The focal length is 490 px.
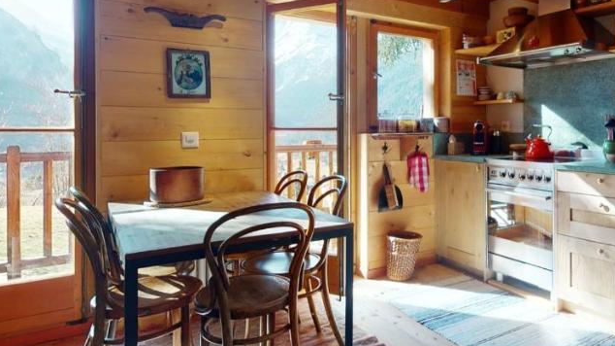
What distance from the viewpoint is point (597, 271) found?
2.60m

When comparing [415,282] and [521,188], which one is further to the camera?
[415,282]

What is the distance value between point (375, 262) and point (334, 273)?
56 cm

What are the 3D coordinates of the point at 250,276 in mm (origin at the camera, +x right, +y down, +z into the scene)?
(-219, 457, 2383)

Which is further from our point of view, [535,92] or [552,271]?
[535,92]

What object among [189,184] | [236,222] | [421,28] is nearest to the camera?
[236,222]

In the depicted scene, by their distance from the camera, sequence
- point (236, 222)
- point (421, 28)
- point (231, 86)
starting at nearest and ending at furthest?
point (236, 222) < point (231, 86) < point (421, 28)

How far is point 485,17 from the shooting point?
416cm

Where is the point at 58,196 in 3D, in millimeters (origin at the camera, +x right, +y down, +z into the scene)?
(-1331, 110, 3219)

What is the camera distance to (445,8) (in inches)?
157

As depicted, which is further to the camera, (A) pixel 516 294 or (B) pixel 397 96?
(B) pixel 397 96

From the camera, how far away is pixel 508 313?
2959 mm

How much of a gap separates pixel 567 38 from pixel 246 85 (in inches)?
86.3

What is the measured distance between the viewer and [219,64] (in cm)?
331

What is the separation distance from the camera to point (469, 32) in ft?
13.3

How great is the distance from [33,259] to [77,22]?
1359 millimetres

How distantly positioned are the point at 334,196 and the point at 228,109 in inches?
42.4

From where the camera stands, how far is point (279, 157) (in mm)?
4065

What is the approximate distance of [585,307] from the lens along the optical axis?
2719 millimetres

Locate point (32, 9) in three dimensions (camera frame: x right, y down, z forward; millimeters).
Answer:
(-1456, -927, 3092)

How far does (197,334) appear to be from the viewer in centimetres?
294

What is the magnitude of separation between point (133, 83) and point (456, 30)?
255cm

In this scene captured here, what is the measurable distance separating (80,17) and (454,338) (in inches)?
111
